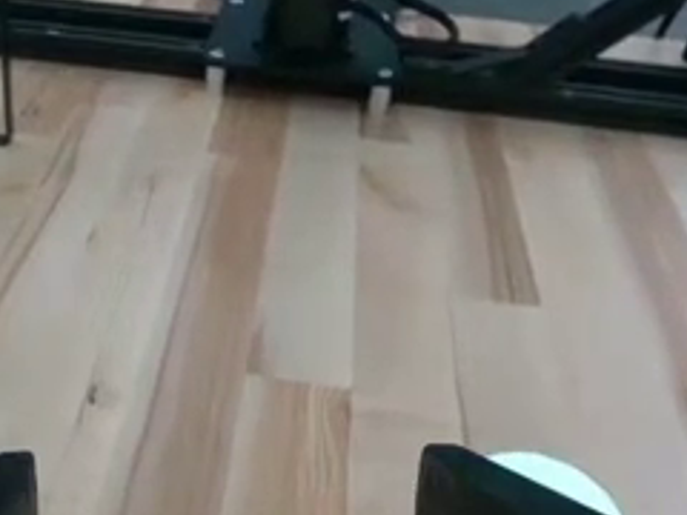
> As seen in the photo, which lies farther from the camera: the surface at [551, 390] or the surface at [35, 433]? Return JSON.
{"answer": "surface at [551, 390]"}
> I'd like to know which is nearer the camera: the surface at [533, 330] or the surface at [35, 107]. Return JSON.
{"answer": "surface at [533, 330]"}
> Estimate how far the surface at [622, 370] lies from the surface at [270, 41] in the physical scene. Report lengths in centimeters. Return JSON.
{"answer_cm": 32.1}
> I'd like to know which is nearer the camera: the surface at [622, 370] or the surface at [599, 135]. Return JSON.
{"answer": "surface at [622, 370]"}
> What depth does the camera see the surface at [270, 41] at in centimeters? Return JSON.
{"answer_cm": 62.6}
